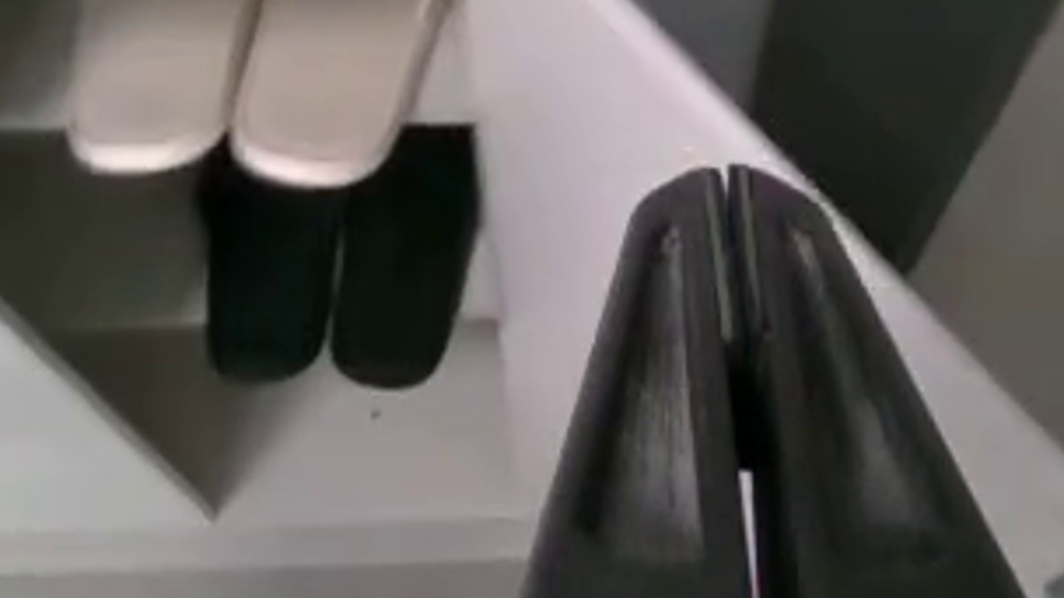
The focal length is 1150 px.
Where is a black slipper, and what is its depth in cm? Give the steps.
Pixel: (414, 208)
Edge pixels: (345, 247), (467, 262)
Size in pixels = sqrt((467 - 345)^2 + (262 - 247)^2) = 123 px
True size: about 8.3 cm
Distance from the camera = focal length * true size / size in pixels = 1150 * 8.3 / 123 = 77.6 cm
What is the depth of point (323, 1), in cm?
58.8
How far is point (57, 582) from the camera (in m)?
1.068
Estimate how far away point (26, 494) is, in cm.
85.9
